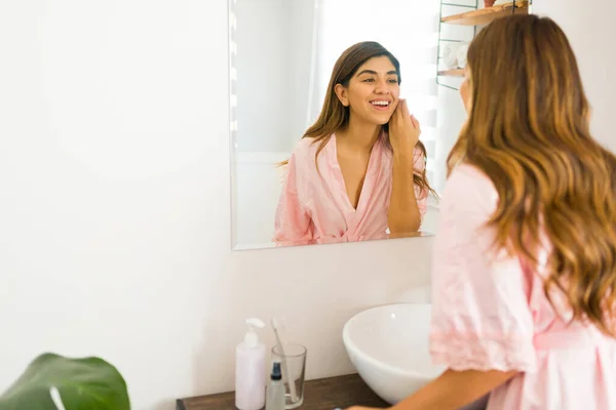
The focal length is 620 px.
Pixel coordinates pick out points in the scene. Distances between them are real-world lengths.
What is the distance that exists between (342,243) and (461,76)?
1.67 ft

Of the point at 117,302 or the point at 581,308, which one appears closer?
the point at 581,308

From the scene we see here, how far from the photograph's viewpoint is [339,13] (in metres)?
1.39

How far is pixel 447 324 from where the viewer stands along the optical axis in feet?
3.36

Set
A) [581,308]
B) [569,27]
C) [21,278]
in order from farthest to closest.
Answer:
[569,27] → [21,278] → [581,308]

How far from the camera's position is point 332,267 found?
1505mm

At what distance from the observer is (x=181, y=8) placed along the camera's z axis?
128 centimetres

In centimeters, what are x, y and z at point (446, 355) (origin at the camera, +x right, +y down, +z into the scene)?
(23, 25, 102)

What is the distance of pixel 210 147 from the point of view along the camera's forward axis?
135cm

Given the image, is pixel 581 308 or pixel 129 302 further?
pixel 129 302

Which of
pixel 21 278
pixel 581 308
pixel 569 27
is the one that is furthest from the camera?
pixel 569 27

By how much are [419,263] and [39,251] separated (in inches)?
35.4

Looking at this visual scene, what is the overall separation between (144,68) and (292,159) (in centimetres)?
37

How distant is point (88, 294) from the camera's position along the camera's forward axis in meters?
1.32

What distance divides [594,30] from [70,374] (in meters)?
1.53

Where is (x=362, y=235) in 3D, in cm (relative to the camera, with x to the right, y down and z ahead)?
(13, 7, 152)

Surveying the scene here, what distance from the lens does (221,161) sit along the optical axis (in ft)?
4.47

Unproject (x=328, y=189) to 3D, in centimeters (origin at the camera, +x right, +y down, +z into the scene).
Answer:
(5, -4, 146)

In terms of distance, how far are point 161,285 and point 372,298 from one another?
1.72 ft

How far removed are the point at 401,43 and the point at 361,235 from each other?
0.47 meters

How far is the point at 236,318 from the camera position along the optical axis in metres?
1.44

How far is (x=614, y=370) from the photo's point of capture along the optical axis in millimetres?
1057

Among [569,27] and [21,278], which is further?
[569,27]
